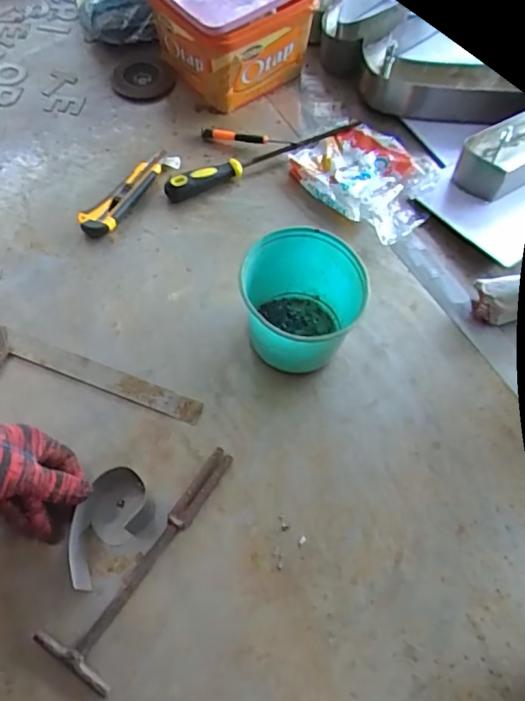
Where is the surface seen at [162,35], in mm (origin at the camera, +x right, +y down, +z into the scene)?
(-154, -484, 790)

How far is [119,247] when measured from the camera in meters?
0.649

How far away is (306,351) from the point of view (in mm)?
500

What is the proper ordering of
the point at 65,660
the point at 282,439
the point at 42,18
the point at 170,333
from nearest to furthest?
1. the point at 65,660
2. the point at 282,439
3. the point at 170,333
4. the point at 42,18

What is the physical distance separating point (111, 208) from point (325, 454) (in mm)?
404

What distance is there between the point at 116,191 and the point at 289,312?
0.281m

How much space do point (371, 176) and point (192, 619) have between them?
57.8 cm

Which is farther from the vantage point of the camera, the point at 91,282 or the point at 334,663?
the point at 91,282

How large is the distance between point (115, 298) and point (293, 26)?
48.9 centimetres

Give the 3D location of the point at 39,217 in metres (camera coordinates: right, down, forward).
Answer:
(-0.286, -0.171, 0.658)

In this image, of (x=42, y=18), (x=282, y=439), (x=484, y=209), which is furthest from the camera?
(x=42, y=18)

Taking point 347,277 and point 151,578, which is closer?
point 151,578

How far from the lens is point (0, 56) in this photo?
2.550 feet

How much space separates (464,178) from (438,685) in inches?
23.47

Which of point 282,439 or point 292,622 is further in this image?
point 282,439

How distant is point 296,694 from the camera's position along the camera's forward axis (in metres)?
0.435

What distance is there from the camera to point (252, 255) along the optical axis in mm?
535

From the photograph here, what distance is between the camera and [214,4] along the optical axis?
28.70 inches

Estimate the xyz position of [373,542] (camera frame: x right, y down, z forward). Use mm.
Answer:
(107, 184, 493)

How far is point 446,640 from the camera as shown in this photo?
0.457 metres

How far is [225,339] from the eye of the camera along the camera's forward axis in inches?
23.10

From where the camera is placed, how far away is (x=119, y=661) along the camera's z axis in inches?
17.36

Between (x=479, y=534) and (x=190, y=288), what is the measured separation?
1.347ft
